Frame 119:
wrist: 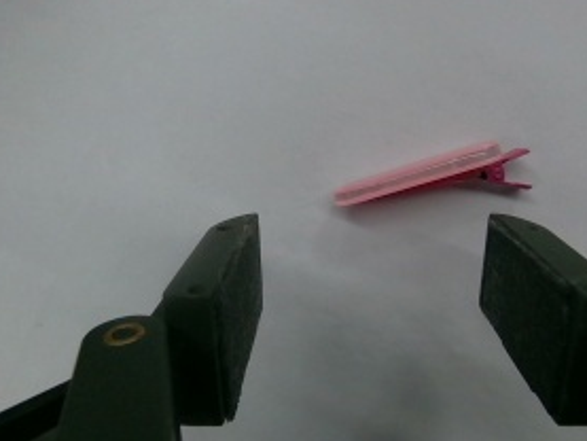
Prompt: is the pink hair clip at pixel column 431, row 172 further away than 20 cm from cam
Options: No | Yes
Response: No

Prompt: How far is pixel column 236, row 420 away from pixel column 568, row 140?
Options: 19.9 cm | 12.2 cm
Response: 12.2 cm

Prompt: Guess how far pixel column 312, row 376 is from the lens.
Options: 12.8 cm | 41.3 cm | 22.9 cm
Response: 12.8 cm

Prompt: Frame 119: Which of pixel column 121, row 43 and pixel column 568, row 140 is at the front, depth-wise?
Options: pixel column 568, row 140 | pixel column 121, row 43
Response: pixel column 568, row 140

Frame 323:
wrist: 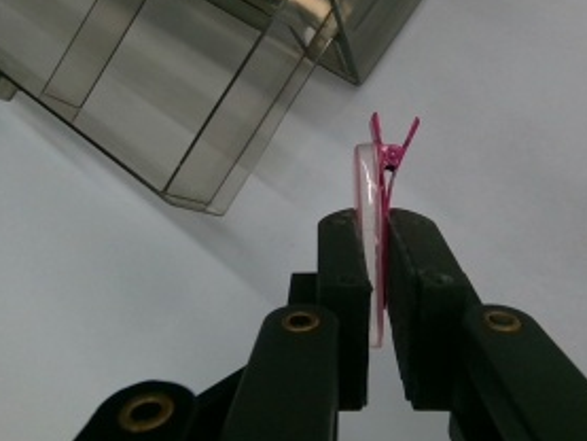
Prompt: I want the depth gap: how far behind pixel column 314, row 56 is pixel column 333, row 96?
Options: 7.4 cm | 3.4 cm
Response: 3.4 cm

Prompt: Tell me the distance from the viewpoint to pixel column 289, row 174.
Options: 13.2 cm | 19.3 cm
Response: 19.3 cm

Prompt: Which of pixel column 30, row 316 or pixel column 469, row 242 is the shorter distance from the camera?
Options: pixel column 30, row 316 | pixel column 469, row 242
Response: pixel column 469, row 242

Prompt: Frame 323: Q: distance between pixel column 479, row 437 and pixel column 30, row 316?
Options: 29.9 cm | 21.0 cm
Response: 21.0 cm

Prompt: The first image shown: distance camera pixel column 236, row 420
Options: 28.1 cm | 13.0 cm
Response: 13.0 cm

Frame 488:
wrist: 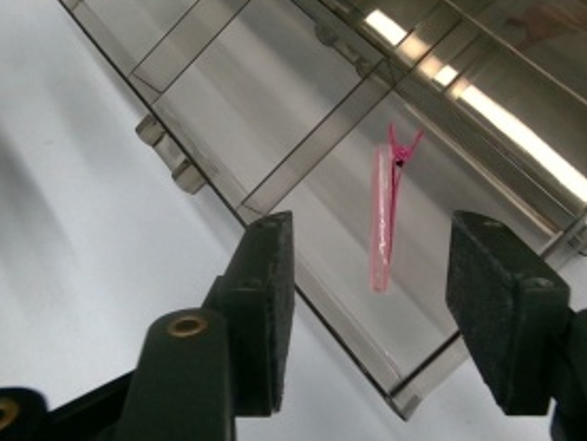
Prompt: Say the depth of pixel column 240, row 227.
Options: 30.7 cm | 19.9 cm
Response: 19.9 cm

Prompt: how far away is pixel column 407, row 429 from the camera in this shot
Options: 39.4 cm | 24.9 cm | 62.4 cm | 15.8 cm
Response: 15.8 cm

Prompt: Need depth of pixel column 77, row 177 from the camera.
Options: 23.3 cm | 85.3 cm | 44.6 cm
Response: 23.3 cm

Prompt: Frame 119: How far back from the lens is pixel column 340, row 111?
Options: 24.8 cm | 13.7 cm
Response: 13.7 cm

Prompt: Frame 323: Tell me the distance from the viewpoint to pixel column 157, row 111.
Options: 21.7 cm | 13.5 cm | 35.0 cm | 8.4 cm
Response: 21.7 cm

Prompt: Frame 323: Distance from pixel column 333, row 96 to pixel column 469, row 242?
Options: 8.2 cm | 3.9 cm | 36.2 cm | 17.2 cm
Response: 8.2 cm

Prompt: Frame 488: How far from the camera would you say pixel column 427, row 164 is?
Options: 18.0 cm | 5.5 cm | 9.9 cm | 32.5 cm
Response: 18.0 cm

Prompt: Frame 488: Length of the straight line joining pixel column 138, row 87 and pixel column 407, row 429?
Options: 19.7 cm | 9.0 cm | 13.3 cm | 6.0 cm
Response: 19.7 cm

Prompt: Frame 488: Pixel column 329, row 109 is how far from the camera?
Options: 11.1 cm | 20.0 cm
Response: 20.0 cm

